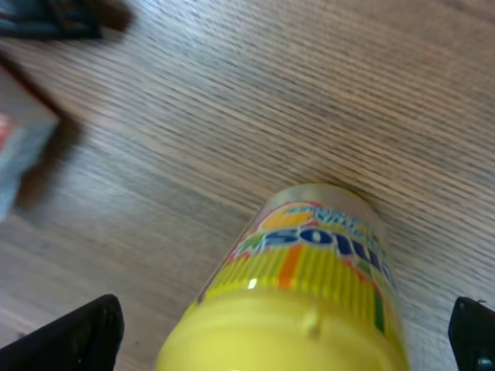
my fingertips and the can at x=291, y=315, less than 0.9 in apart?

no

